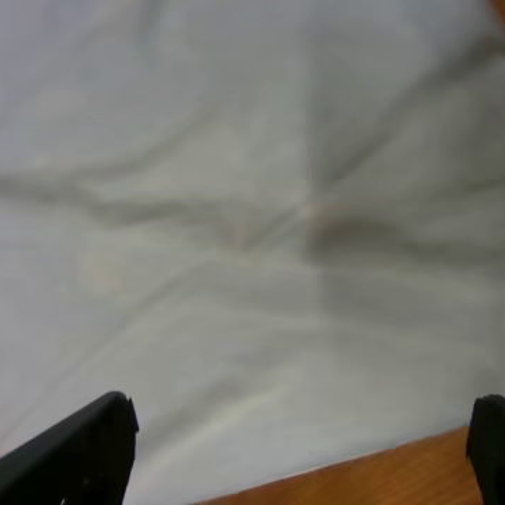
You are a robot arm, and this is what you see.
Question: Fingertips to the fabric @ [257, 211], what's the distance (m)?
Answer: About 0.118 m.

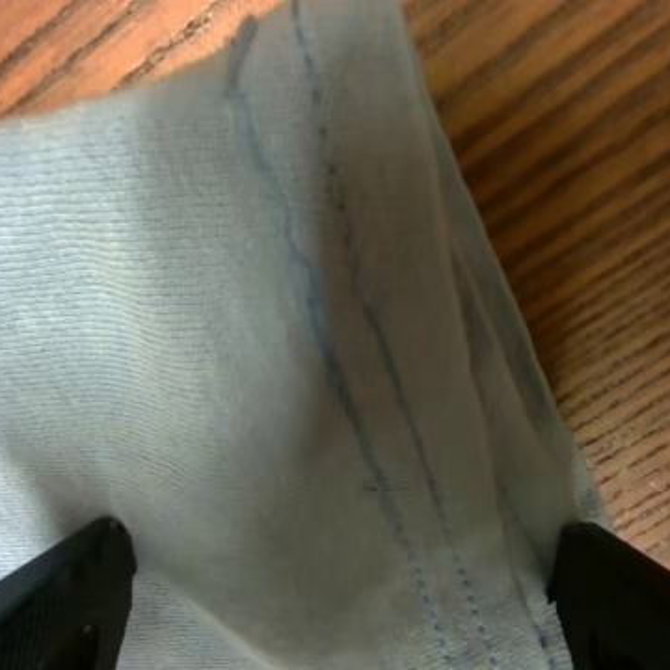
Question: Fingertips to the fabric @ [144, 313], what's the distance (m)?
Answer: About 0.048 m.

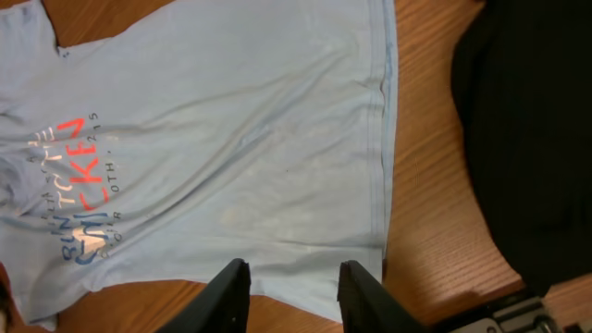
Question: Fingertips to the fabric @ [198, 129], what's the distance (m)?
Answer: About 0.346 m.

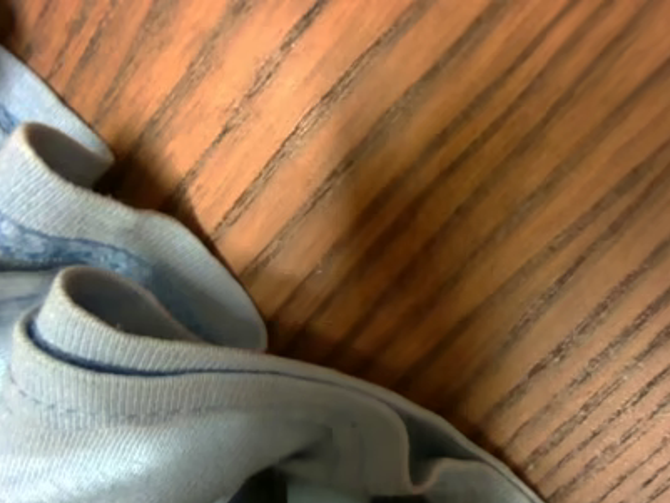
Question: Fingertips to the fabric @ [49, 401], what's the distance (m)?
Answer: About 0.048 m.

